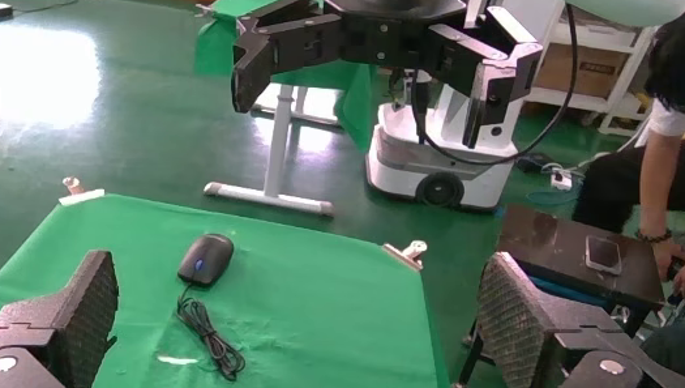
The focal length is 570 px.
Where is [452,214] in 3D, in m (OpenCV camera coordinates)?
(0.452, 0.093, 2.478)

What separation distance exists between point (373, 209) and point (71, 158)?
4.307 ft

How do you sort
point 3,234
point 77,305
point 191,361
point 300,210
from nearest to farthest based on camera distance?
point 77,305, point 191,361, point 3,234, point 300,210

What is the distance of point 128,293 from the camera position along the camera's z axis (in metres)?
0.71

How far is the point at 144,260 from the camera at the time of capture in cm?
77.7

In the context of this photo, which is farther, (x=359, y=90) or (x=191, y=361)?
(x=359, y=90)

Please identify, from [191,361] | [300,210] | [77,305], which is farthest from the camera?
[300,210]

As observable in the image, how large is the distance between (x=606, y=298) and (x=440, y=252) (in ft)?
3.03

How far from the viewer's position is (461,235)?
7.671 feet

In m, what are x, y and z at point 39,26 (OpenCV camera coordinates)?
(-2.055, -1.144, 3.705)

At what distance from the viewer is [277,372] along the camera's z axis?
640 millimetres

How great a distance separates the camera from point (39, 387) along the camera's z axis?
3.50 inches

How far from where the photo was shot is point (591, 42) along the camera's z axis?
129.72 inches

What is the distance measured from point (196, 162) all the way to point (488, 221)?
1.27m

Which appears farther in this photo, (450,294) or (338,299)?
(450,294)

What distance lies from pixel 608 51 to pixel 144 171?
254.8 centimetres

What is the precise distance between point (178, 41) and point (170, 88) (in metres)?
0.86

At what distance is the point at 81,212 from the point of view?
857mm

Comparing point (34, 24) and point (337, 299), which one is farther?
point (34, 24)

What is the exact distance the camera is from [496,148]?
233.0 centimetres

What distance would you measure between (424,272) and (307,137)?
3.649 feet

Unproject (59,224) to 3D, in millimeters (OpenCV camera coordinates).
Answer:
(-433, 44, 820)

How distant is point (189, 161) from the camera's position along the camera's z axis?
2459 mm
